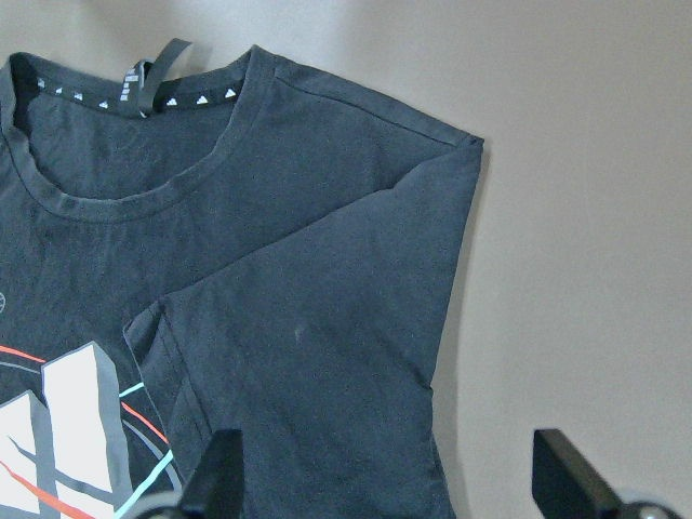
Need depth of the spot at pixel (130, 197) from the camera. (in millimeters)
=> 326 mm.
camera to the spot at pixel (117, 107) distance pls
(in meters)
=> 0.349 m.
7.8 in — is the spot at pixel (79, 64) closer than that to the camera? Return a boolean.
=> False
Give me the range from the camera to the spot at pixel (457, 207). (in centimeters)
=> 27.6 cm.
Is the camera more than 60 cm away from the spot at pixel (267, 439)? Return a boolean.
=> False
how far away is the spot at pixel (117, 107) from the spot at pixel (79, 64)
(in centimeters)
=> 6.2 cm.
